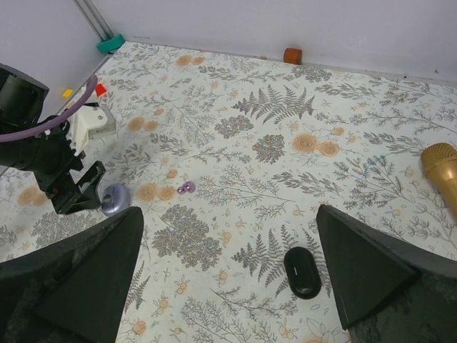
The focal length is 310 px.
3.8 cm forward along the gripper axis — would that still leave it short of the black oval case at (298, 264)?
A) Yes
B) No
A) Yes

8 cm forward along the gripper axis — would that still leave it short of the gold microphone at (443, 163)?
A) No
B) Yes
B) Yes

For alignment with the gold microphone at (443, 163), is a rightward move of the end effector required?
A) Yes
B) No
A) Yes

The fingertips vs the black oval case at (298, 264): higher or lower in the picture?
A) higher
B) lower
A) higher

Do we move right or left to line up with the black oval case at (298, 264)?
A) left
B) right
B) right

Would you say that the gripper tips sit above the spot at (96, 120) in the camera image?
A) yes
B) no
B) no

